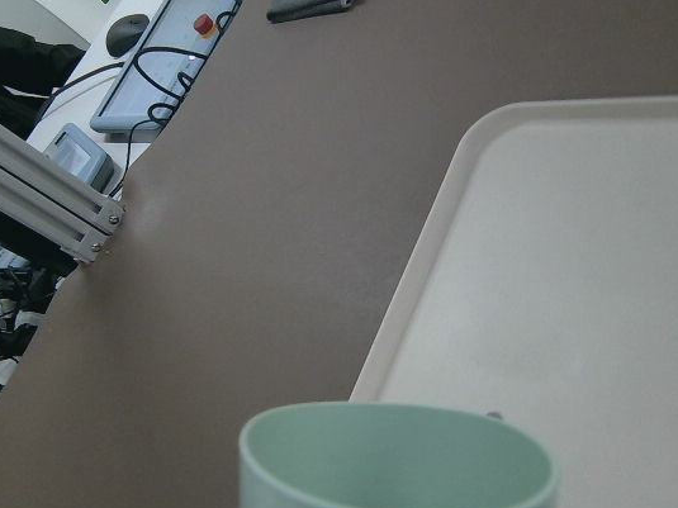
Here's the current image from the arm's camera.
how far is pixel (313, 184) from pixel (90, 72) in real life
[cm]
About 87.3cm, straight-line.
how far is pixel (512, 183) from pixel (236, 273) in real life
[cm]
About 22.5cm, straight-line.
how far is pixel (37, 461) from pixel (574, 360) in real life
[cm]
About 43.7cm, straight-line.
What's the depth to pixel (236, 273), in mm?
The depth is 471mm.
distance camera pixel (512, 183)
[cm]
Approximately 36.6cm.
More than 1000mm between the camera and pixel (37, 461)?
No.
